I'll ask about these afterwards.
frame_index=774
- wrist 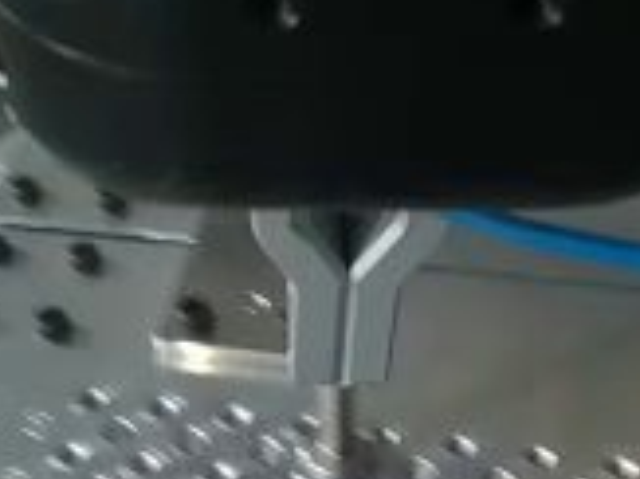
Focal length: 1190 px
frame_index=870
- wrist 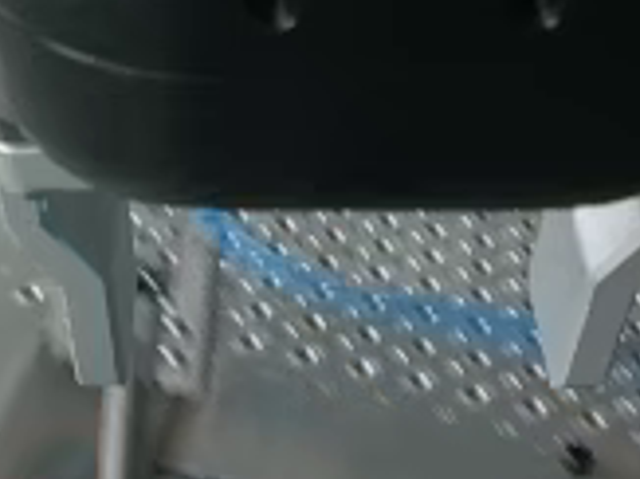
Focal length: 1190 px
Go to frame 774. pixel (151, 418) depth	321 mm.
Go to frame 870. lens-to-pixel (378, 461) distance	379 mm.
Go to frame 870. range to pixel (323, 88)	87 mm.
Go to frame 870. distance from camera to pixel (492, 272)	481 mm.
